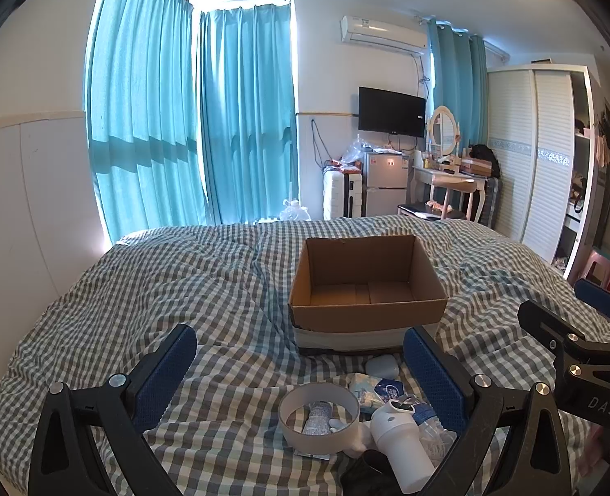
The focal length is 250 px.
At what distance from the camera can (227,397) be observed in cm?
21.3

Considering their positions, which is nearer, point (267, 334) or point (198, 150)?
point (267, 334)

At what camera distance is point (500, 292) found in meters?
0.39

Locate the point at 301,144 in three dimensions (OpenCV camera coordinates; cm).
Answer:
(-3.0, -97.6, 225.0)

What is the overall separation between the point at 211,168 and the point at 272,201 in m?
0.71

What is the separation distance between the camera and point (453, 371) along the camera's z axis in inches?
2.67

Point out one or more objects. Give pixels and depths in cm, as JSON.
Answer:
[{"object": "white tape roll", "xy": [319, 419], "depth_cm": 22.1}, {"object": "tissue pack", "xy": [366, 389], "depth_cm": 27.5}, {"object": "cardboard box", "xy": [366, 286], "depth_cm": 50.3}]

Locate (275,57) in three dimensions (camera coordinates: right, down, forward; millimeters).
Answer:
(-272, -1838, 1910)

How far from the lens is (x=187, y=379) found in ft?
0.73

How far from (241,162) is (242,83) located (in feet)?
2.67

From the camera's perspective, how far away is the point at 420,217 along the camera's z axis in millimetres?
1666

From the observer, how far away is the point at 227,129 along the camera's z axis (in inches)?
84.51

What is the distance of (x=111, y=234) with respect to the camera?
0.90m

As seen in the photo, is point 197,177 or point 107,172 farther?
point 197,177

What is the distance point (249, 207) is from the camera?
2520 mm

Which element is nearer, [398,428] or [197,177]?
[398,428]

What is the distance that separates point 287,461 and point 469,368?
26.3 cm

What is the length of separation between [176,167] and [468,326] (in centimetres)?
185.1
